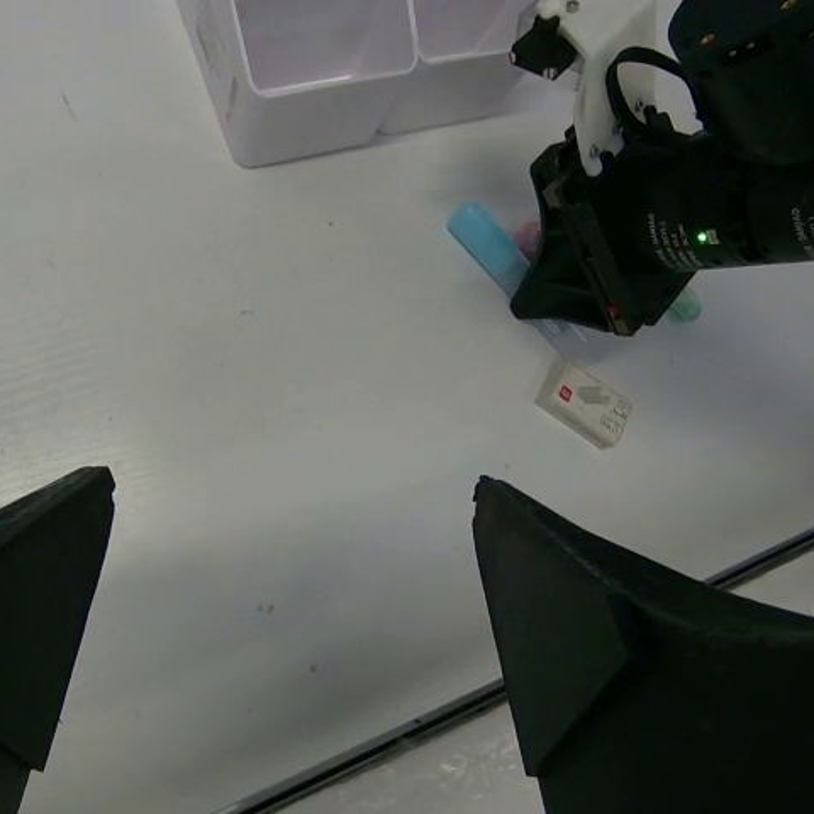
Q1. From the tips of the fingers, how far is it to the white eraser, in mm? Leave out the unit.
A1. 300

